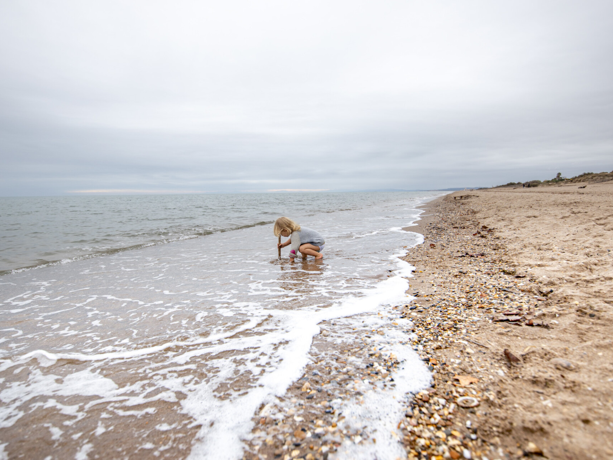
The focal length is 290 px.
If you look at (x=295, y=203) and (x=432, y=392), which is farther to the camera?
(x=295, y=203)

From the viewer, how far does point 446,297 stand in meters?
4.54

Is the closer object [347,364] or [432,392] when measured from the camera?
[432,392]

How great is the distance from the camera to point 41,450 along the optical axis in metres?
2.19

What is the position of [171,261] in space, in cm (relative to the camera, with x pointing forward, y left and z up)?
(907, 426, -99)

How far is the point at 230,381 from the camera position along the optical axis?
115 inches

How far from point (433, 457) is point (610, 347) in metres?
2.04

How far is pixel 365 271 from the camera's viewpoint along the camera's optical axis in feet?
22.0

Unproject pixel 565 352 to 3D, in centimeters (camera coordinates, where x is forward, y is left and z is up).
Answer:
(267, -233, -110)

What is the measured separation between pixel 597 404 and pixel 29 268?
1221 centimetres

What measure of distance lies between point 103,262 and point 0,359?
6398 millimetres

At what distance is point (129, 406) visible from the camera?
2615 mm

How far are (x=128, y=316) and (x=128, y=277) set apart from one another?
2980 mm

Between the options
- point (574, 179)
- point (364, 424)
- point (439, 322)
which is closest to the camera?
point (364, 424)

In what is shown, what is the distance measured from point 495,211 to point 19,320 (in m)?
18.1

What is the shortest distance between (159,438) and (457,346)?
2866mm

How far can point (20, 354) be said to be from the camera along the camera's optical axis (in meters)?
3.63

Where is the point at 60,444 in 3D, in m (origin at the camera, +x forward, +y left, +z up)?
(2.22, 1.91, -1.67)

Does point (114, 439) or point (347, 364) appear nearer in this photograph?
point (114, 439)

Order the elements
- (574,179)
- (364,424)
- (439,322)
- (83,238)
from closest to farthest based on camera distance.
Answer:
(364,424) < (439,322) < (83,238) < (574,179)

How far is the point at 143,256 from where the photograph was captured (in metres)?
9.98

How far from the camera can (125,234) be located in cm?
1521

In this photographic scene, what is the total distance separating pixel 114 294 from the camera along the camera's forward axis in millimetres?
5910
